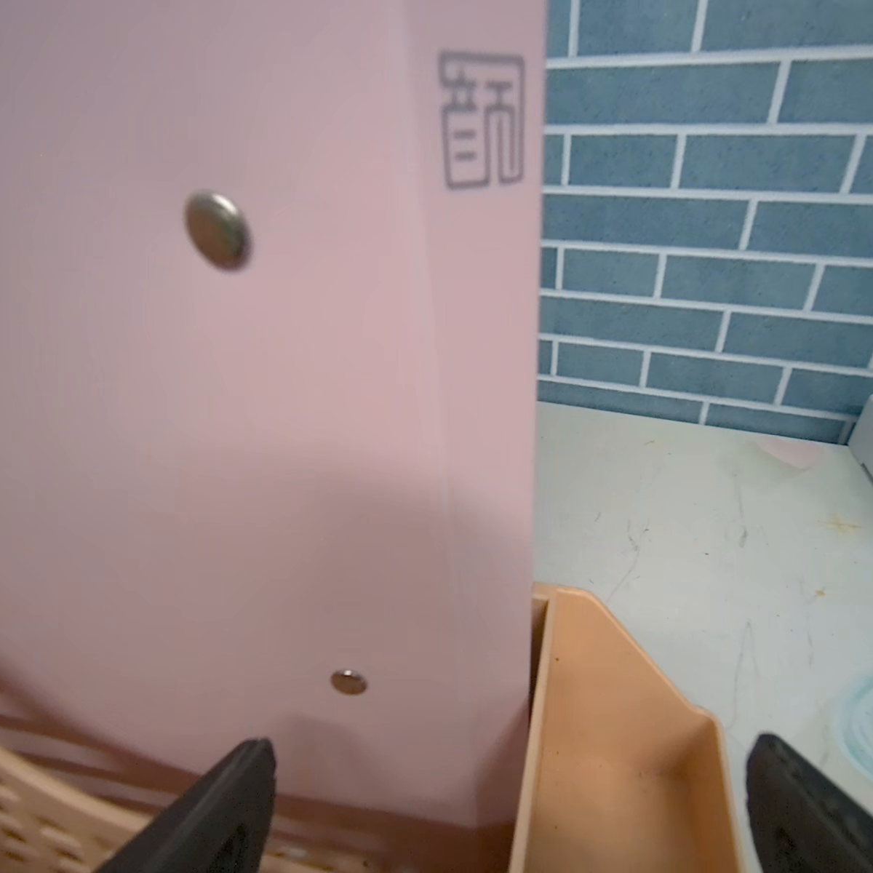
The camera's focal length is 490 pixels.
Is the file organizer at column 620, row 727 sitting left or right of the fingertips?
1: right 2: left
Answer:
1
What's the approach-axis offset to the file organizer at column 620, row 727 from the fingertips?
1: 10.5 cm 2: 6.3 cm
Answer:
2
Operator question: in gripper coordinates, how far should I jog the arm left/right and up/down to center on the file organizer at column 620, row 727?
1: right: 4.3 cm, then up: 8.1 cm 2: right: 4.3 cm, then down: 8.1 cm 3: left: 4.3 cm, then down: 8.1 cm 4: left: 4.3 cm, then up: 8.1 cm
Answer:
2
